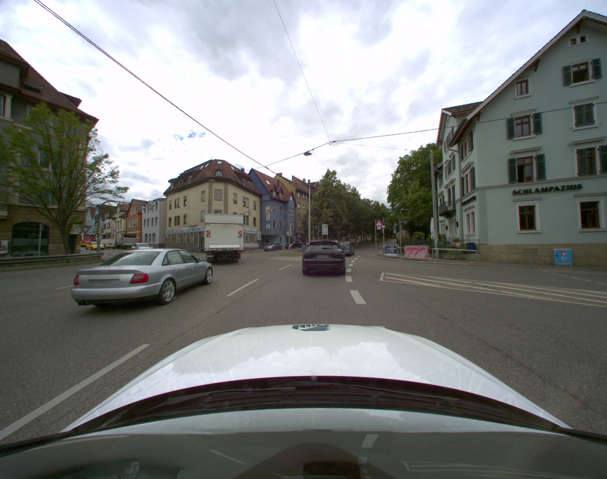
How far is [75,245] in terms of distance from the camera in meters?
22.3

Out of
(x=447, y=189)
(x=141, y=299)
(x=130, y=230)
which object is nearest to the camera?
(x=141, y=299)

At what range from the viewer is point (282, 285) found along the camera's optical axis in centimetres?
790

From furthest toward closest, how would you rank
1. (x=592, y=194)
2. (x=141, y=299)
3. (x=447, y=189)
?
1. (x=447, y=189)
2. (x=592, y=194)
3. (x=141, y=299)

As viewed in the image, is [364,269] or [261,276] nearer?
[261,276]

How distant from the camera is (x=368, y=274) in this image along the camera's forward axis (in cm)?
1044

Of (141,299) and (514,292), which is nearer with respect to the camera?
(141,299)

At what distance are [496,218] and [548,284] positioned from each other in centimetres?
1073

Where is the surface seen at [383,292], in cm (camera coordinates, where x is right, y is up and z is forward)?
(226, -159, 681)

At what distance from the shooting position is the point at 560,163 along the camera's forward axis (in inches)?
615

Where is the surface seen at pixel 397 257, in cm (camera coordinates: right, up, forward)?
(808, -171, 2034)

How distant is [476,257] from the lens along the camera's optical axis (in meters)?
17.5

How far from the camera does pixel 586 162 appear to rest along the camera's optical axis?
1776cm

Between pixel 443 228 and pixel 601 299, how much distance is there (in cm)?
2655

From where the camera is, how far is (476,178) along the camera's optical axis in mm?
18220

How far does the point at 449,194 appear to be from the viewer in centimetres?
2541

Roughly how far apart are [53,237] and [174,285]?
79.5 ft

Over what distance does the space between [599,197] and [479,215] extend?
634 cm

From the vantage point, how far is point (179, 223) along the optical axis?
40561 millimetres

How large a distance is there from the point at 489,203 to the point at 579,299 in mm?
13783

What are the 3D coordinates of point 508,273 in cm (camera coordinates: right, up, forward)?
(1025, -177, 1159)

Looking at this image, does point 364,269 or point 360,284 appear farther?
point 364,269

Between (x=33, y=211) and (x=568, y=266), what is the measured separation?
41.0 metres
